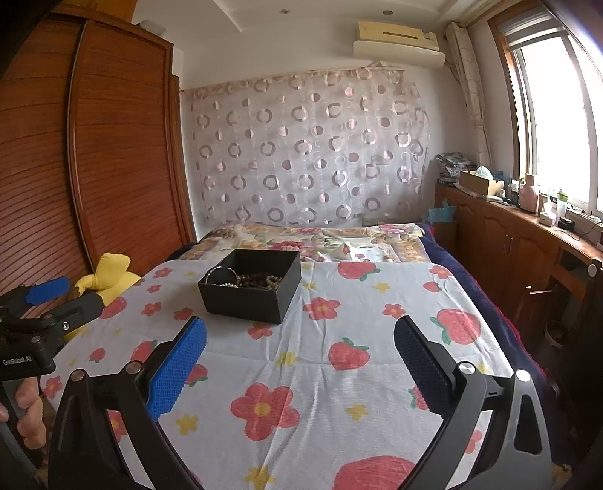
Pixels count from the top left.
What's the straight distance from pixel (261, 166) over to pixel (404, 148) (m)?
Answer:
1.34 m
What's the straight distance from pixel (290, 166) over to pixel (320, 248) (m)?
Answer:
1.13 m
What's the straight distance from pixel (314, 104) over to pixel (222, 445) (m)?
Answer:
2.22 m
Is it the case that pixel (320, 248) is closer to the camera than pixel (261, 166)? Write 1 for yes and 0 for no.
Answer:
1
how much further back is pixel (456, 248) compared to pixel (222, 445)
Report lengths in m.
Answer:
1.46 m
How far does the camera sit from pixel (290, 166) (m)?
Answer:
2.02 m
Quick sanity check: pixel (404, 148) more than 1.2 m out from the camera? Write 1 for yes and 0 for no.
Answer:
1
